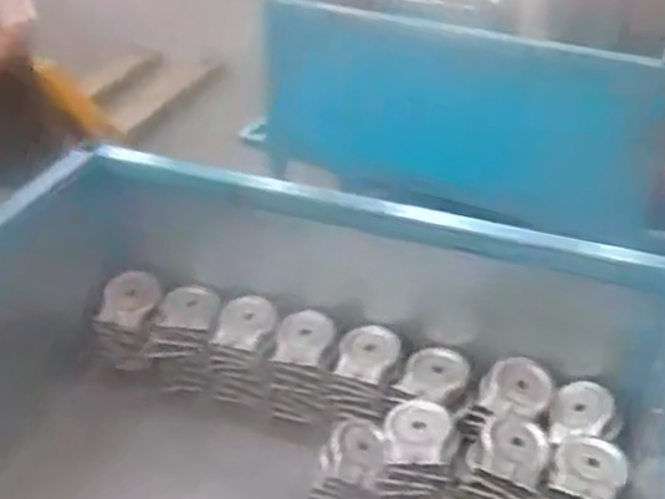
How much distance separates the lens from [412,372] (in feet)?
4.223

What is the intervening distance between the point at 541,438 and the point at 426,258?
476 millimetres

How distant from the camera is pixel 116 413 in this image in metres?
1.297

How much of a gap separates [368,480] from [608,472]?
1.082ft

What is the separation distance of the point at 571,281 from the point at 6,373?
2.968 feet

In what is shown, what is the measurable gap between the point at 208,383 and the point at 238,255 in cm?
28.4

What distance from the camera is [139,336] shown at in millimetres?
1405

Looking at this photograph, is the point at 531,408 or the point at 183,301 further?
the point at 183,301

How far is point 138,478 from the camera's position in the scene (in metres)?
1.247

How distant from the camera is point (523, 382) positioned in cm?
124.7

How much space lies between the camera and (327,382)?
1.294 m

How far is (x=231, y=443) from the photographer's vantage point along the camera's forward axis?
4.140 feet

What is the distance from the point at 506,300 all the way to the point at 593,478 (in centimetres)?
40.7

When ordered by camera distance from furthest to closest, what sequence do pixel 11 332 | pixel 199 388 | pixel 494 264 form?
pixel 494 264, pixel 199 388, pixel 11 332

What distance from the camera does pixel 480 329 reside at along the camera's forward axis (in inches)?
57.83

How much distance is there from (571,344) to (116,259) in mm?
763

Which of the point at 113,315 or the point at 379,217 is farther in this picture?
the point at 379,217

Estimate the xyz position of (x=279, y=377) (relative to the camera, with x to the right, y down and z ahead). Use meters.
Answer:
(-0.084, 0.202, 1.302)

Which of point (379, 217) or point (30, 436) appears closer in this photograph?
point (30, 436)

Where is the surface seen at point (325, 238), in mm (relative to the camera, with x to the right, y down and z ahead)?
(-14, -21, 1572)

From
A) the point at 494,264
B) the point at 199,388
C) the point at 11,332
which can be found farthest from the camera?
the point at 494,264

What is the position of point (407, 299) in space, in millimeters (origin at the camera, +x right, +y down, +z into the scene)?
(140, 94, 1550)

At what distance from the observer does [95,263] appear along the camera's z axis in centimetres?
132.0
